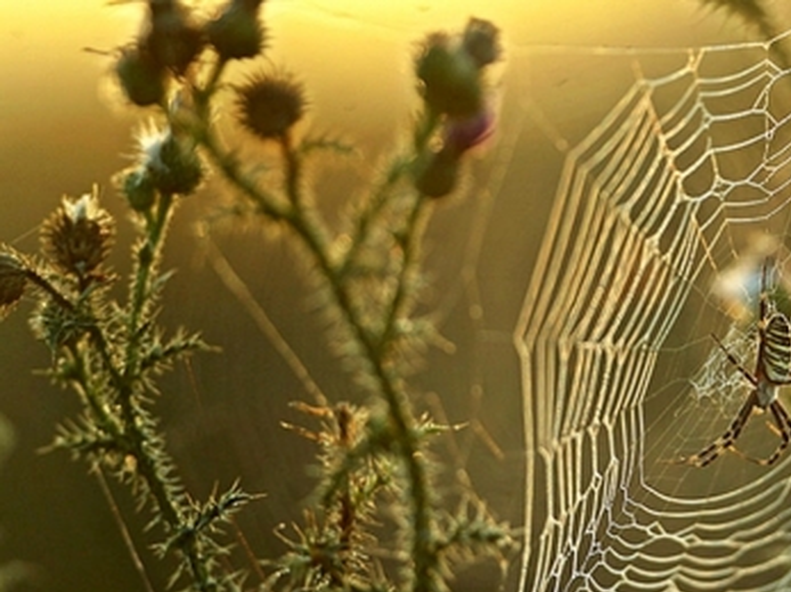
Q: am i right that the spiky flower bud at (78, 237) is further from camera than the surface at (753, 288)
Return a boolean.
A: false
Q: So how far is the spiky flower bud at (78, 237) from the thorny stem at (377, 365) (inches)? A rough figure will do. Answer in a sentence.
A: The distance is about 3 inches.
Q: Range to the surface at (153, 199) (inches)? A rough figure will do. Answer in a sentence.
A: The depth is 15 inches.
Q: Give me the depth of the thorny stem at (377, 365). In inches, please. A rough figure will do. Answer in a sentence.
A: The depth is 14 inches.
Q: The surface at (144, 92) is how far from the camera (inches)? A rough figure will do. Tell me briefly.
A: Roughly 15 inches from the viewpoint.
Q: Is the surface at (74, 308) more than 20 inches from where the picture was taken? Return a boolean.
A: false
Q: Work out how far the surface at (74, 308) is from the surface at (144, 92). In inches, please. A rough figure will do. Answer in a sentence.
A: I get 2 inches.
